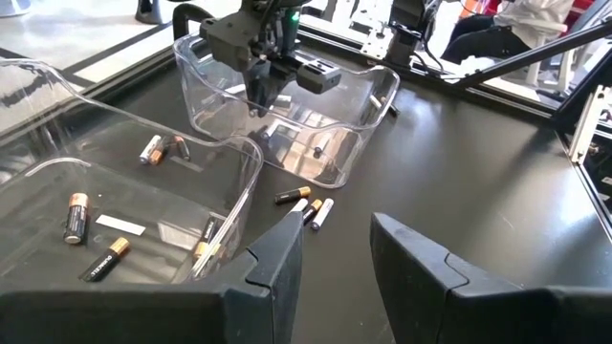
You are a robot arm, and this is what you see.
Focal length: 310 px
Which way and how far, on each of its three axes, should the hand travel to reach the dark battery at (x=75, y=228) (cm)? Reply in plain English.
Getting the fingertips onto the dark battery at (x=75, y=228) requires moving 21.8 cm left, 8.2 cm down and 14.1 cm forward.

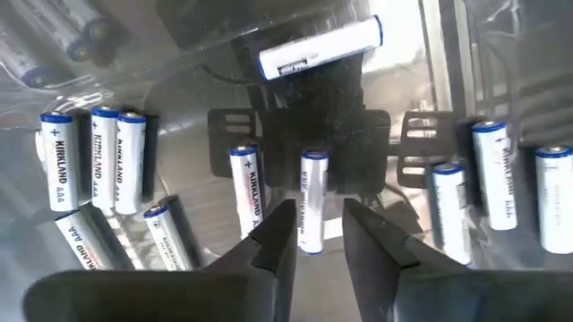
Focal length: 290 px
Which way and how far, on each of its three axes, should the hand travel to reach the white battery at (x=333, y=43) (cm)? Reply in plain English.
Getting the fingertips onto the white battery at (x=333, y=43) requires moving 0.4 cm right, 5.9 cm up and 0.8 cm forward.

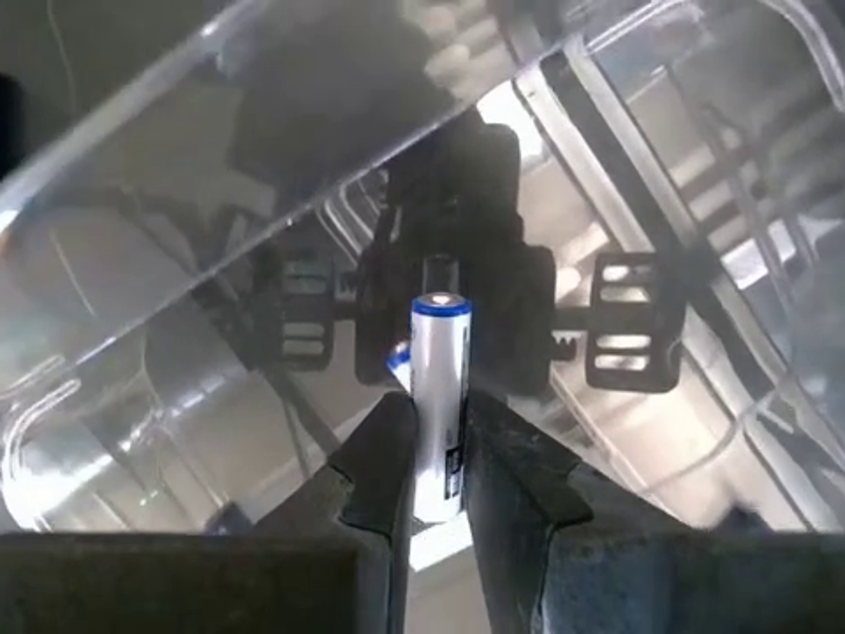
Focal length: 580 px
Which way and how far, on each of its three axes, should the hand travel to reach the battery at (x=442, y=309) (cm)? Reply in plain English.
Getting the fingertips onto the battery at (x=442, y=309) requires moving 0.1 cm right, 2.3 cm up and 0.3 cm back.

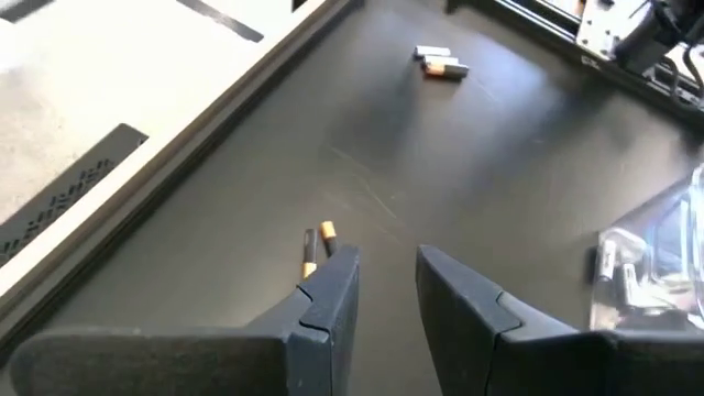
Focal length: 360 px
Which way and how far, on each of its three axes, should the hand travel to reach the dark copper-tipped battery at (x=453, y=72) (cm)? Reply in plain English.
Getting the fingertips onto the dark copper-tipped battery at (x=453, y=72) requires moving 10.7 cm right, 5.5 cm up and 35.7 cm forward.

